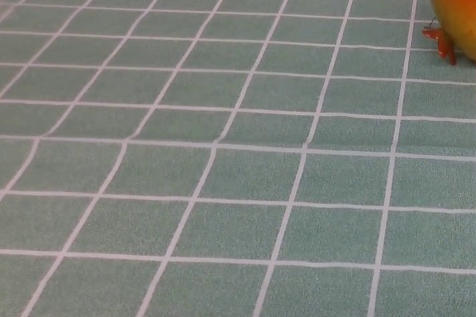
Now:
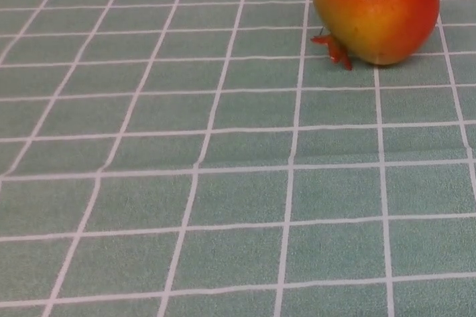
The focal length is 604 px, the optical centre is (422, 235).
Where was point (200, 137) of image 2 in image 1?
[309, 118]
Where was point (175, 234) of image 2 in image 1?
[282, 208]
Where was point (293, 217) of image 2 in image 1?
[392, 202]
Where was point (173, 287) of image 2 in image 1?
[279, 257]
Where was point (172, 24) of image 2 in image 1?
[287, 8]
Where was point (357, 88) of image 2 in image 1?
[459, 83]
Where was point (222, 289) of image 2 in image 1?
[323, 263]
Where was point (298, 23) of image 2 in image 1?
[405, 16]
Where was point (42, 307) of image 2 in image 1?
[158, 263]
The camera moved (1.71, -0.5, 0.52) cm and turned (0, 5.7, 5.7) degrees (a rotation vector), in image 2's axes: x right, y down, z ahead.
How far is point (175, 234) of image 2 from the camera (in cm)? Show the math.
In image 1: (282, 208)
Lens distortion: small
Corrected for the turn = (282, 208) rotated by (0, -5.7, -5.7) degrees = (215, 225)
Shift in x = 215 - 175 = 40 px
Pixels from centre = 215 - 422 = -207 px
Depth = (focal length · move right - pixels from centre · move ahead) / shift = (604 · 1.71 - (-207) · 0.52) / 40 = (1032.84 - (-107.64)) / 40 = 1140.48 / 40 = 28.5 cm
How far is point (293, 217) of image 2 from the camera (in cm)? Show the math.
In image 1: (392, 202)
Lens distortion: small
Corrected for the turn = (392, 202) rotated by (0, -5.7, -5.7) degrees = (328, 208)
Shift in x = 328 - 293 = 35 px
Pixels from centre = 328 - 422 = -94 px
Depth = (focal length · move right - pixels from centre · move ahead) / shift = (604 · 1.71 - (-94) · 0.52) / 35 = (1032.84 - (-48.88)) / 35 = 1081.72 / 35 = 30.9 cm
